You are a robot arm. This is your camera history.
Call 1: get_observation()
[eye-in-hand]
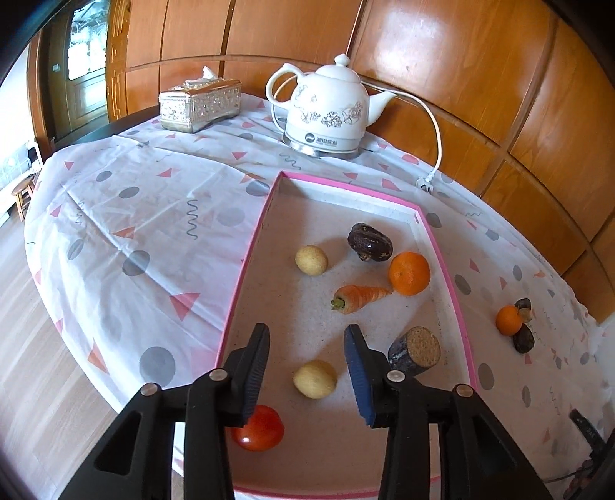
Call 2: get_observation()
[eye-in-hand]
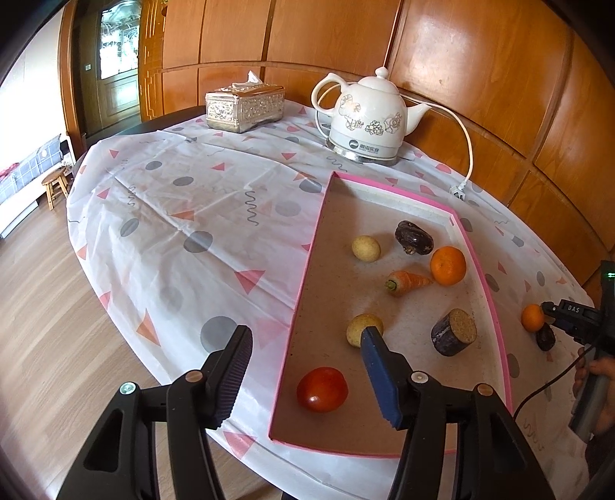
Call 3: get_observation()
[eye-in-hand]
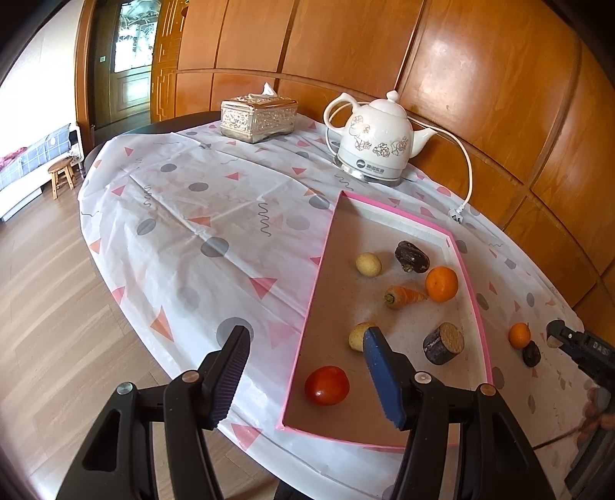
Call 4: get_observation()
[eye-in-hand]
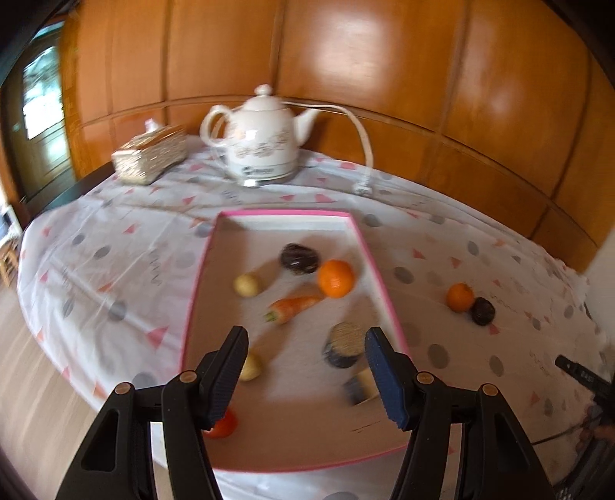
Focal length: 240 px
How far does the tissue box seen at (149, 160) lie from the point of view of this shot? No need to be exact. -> 399 mm.
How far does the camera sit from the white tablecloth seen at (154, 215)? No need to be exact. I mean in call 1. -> 220 mm.
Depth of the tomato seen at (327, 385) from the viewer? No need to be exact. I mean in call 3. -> 139 mm.
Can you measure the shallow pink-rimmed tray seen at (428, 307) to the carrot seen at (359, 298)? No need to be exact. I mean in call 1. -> 87 mm.
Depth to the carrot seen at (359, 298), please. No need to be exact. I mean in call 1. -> 178 mm.
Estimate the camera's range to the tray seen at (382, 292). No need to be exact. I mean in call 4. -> 232 mm.
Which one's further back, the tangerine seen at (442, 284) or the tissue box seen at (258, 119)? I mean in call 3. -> The tissue box.
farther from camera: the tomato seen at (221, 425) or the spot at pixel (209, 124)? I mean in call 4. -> The spot at pixel (209, 124).
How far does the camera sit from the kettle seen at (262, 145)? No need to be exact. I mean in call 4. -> 373 mm.
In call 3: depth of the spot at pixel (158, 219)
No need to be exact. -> 245 mm.
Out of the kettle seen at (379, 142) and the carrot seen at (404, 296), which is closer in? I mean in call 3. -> The carrot.
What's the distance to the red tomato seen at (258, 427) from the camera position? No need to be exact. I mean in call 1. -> 103 mm.
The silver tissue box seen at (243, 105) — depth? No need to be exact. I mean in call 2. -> 397 mm.
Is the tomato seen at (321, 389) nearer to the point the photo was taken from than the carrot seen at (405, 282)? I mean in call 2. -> Yes.
